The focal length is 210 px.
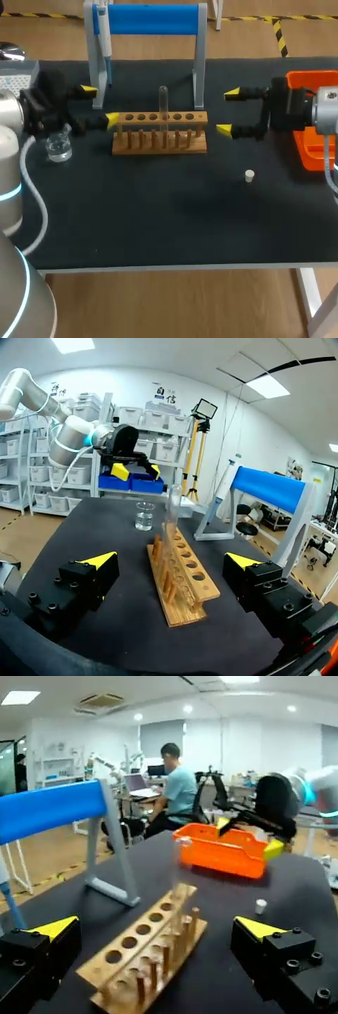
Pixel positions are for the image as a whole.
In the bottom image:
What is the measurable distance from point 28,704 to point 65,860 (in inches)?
125.97

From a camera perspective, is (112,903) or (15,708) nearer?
(112,903)

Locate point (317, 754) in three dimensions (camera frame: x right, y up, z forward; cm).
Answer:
(361.3, 214.5, 374.3)

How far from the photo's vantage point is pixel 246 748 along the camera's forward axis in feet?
14.89

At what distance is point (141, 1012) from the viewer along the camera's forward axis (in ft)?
0.67

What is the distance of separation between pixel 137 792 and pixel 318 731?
15.339 ft

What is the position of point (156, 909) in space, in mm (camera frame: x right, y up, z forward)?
(-17, -96, 305)

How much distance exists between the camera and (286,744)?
4.05 meters

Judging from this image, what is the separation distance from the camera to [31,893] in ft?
5.42

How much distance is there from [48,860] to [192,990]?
2.64m

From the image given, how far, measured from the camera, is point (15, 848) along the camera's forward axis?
2722 mm

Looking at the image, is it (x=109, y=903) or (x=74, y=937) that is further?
(x=109, y=903)

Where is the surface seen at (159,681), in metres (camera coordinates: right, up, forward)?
(-0.113, 2.729, 2.711)

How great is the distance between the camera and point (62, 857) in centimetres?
248.8

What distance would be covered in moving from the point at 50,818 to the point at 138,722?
6236 millimetres

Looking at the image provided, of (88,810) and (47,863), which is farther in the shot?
(47,863)

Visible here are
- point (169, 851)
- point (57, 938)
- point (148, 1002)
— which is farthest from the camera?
point (169, 851)

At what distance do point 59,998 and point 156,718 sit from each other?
20.121ft

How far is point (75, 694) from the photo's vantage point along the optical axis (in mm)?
2780

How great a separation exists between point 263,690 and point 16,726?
5593mm

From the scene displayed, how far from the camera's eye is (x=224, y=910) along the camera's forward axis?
1.417 feet

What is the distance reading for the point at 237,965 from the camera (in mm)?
290

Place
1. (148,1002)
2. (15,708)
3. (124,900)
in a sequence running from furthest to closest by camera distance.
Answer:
(15,708) > (124,900) > (148,1002)
